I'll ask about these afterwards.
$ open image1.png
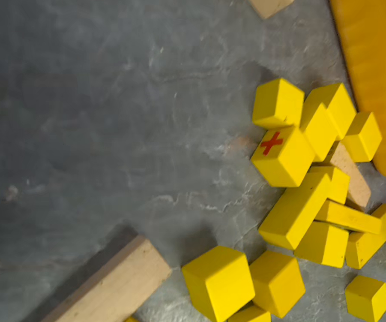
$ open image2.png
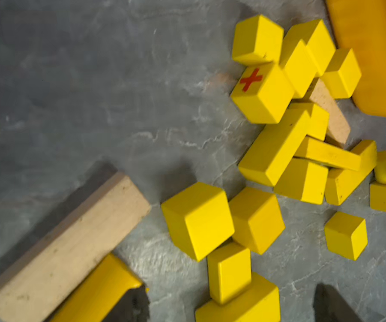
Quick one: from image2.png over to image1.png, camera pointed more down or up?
up
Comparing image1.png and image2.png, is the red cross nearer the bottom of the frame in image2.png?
no
